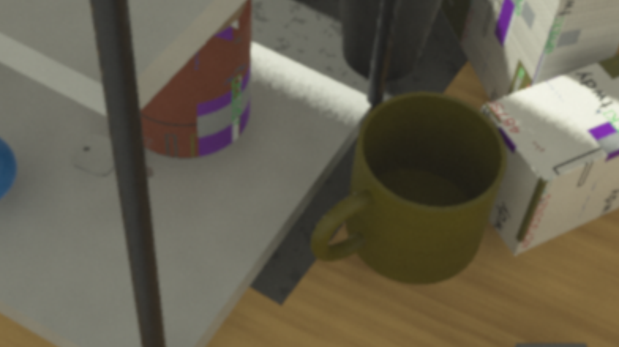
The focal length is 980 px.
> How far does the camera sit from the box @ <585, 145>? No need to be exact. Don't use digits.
Fifty-six centimetres
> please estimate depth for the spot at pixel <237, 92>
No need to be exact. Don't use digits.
Fifty-eight centimetres
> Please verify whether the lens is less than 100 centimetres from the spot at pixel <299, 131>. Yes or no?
Yes
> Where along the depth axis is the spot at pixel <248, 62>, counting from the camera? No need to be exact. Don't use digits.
Fifty-eight centimetres
